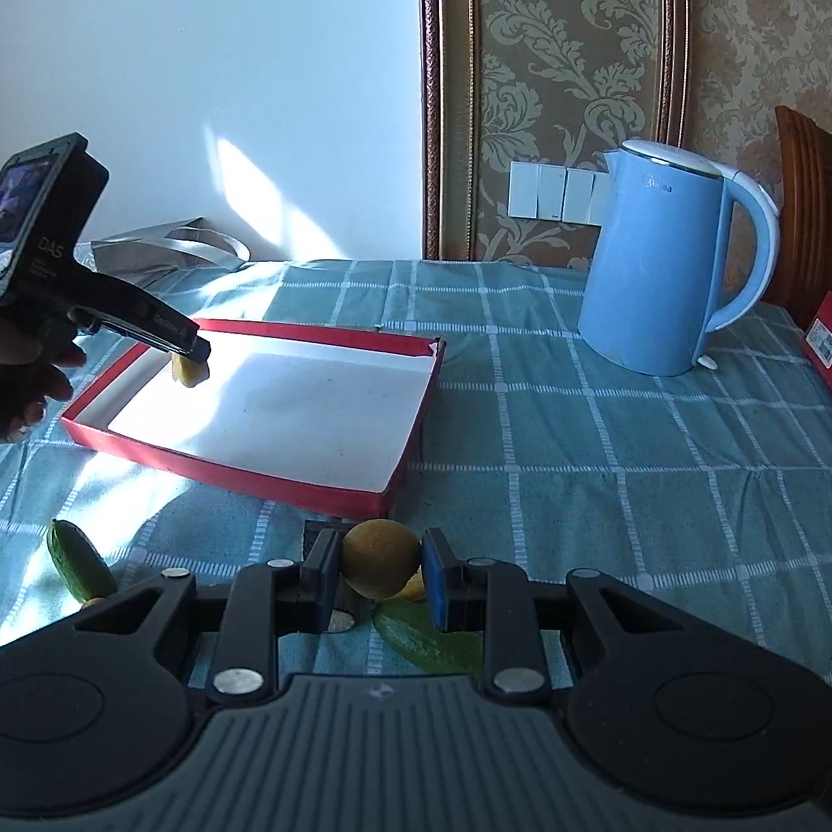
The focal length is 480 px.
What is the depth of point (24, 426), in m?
0.21
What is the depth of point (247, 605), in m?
0.08
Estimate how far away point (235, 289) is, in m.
0.61
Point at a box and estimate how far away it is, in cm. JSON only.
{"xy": [231, 468], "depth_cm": 33.1}
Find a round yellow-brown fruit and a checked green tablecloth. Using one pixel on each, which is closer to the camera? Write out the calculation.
Round yellow-brown fruit: at (381, 557), depth ≈ 12.4 cm
Checked green tablecloth: at (608, 461), depth ≈ 36.1 cm
Depths: 12.4 < 36.1
Closer: round yellow-brown fruit
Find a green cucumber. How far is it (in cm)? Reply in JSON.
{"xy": [80, 560], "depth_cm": 25.4}
